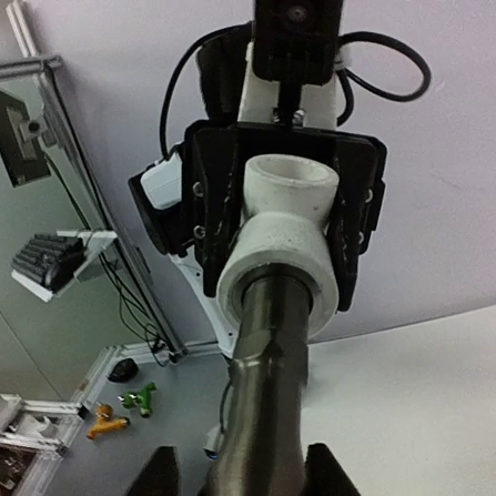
1. In a nearest-first ordering of the fitting at 284,238 and the faucet at 267,401 by distance from the camera, would placing the faucet at 267,401 second be correct or wrong?
Wrong.
2. Suppose a sound pulse were emitted from the camera. Which would it hit later, the faucet at 267,401 or the fitting at 284,238?
The fitting.
3. In a coordinate system for this image where y increases upward, would the fitting at 284,238 get a lower y value than the faucet at 267,401?
No.
